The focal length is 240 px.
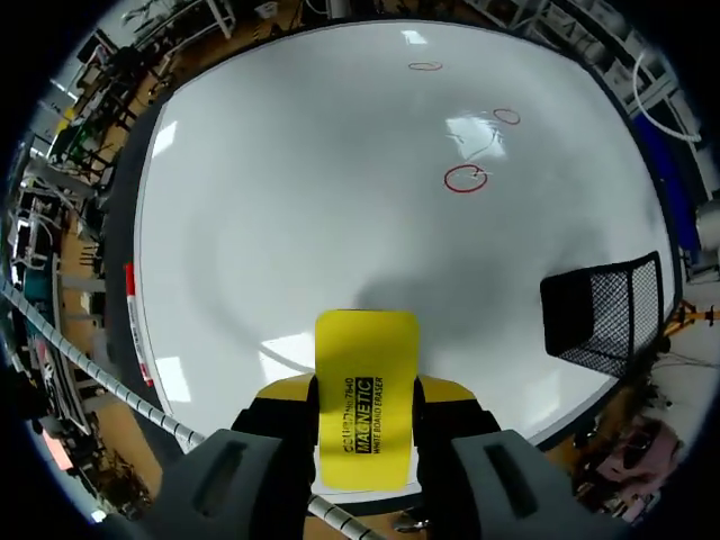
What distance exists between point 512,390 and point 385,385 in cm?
14.2

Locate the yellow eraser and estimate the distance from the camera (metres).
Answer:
(366,394), 0.093 metres

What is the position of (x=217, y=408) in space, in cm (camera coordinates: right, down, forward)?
(-13.9, 12.5, 16.4)

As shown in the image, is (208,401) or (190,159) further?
(190,159)

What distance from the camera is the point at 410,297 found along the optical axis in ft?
0.548

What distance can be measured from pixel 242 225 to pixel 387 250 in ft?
0.398

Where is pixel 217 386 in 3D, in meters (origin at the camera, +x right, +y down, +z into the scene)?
(-0.133, 0.100, 0.166)

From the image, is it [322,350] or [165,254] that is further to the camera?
[165,254]

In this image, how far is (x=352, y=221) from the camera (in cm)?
17.3

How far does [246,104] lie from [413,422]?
317 millimetres

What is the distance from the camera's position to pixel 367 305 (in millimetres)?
168

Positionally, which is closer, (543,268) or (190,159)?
(543,268)

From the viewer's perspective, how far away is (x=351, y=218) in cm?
17.3

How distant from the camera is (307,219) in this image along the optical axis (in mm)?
174

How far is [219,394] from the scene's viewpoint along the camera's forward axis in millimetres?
165

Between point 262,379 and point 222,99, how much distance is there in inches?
12.63

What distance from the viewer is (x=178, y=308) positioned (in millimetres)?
173

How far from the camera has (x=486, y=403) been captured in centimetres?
15.7
